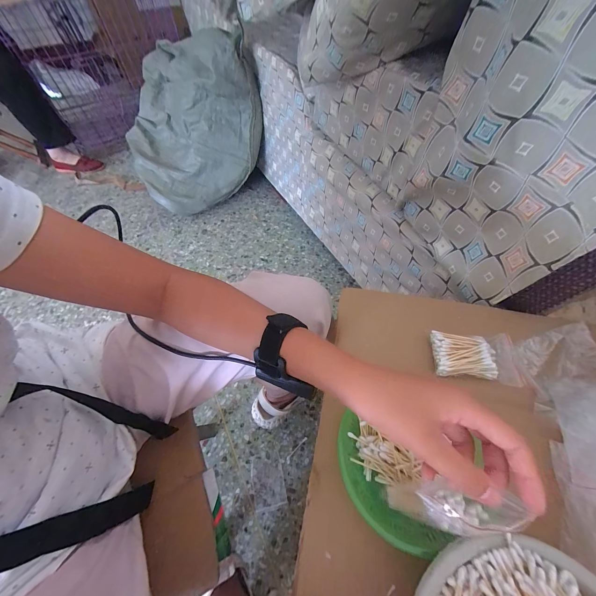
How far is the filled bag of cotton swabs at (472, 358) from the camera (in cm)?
36.0
